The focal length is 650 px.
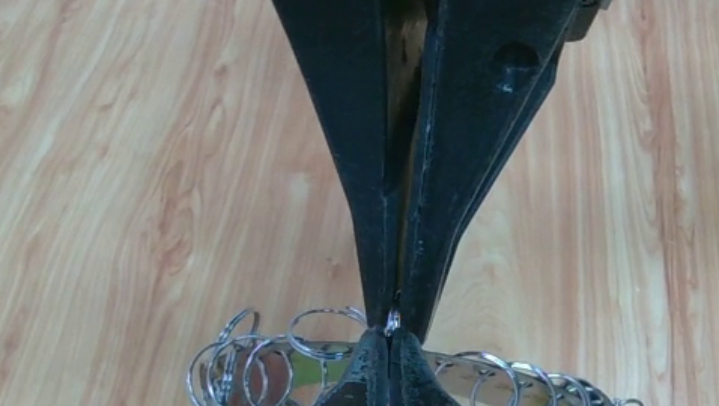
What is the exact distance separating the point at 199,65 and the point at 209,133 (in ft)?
0.207

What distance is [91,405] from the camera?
1.168ft

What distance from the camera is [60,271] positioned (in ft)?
1.324

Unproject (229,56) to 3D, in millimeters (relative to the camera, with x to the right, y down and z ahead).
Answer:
(-93, -104, 487)

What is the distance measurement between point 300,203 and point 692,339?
0.244 meters

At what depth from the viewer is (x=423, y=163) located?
12.2 centimetres

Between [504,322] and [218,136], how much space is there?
0.741 feet

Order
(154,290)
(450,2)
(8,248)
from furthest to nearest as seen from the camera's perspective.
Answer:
(8,248)
(154,290)
(450,2)

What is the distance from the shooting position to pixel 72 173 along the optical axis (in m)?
0.443

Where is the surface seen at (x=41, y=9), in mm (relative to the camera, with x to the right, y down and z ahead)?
(-244, -147, 529)

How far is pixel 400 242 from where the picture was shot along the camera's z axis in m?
0.140

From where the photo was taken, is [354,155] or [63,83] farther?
[63,83]

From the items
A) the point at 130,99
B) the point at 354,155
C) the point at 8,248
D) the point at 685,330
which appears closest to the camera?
the point at 354,155

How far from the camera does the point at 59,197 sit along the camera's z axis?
43.3 centimetres

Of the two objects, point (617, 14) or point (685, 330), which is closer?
point (685, 330)

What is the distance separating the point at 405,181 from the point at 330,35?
0.036m

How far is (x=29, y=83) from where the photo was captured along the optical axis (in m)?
0.489

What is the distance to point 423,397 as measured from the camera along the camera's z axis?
0.336 ft

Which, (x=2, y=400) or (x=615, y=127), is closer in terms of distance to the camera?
(x=2, y=400)

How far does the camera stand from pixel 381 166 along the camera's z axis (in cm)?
12.5

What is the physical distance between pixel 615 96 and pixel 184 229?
0.971ft

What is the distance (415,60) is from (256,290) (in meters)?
0.283

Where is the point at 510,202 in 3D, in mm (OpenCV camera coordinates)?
(94, 0, 401)
